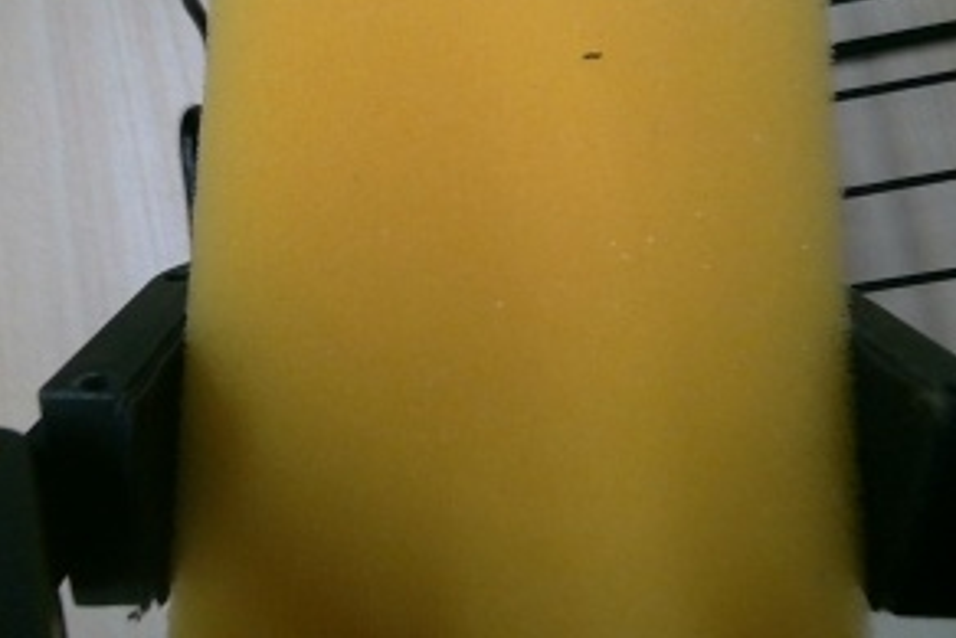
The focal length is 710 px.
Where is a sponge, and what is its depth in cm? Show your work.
Position in the image: (512, 247)
Edges: (194, 245), (836, 245)
Size in the image = 836 - 194 = 642 px
True size ≈ 6.1 cm
Depth = focal length × true size / size in the image = 710 × 6.1 / 642 = 6.7 cm
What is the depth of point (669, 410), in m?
0.06
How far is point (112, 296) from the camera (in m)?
0.18
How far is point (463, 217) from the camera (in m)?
0.06
